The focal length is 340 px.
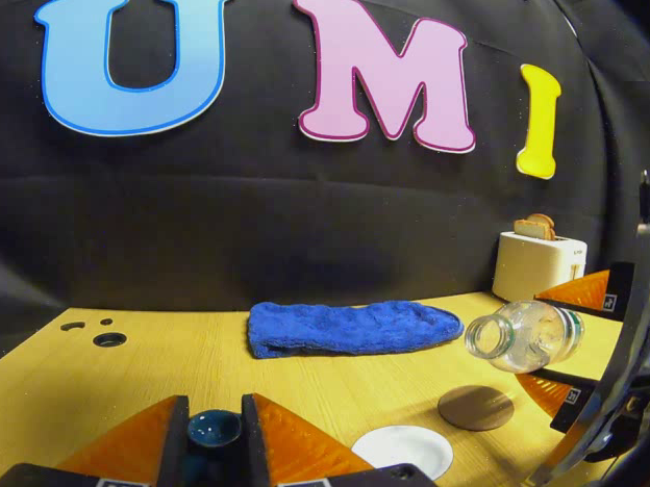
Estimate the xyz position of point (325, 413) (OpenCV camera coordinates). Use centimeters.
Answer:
(1.4, 18.6, 28.7)

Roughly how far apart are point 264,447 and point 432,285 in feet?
1.82

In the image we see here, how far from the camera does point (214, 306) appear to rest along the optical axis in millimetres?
496

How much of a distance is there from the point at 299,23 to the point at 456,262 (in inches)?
20.57

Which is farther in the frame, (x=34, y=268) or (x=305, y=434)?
(x=34, y=268)

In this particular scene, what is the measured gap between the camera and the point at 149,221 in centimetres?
41.6

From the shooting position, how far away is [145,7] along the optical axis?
0.972 ft

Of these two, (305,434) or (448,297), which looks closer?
(305,434)

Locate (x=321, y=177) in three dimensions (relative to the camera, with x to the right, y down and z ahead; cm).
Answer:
(-0.2, -10.7, 47.0)

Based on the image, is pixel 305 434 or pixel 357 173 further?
pixel 357 173

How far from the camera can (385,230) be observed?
0.53 meters

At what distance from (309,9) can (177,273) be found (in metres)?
0.51

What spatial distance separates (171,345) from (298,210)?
0.28 m

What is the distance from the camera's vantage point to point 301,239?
492 mm

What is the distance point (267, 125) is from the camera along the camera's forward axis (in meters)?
0.42

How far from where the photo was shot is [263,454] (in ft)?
0.28

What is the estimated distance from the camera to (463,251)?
0.59 m

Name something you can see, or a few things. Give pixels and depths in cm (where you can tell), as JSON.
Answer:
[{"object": "table", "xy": [40, 394], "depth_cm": 21.1}, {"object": "coaster", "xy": [477, 406]}, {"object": "towel", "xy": [354, 329]}, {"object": "toaster", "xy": [538, 266]}, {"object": "bottle", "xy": [526, 335]}, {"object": "lid", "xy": [214, 432], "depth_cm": 10.6}]
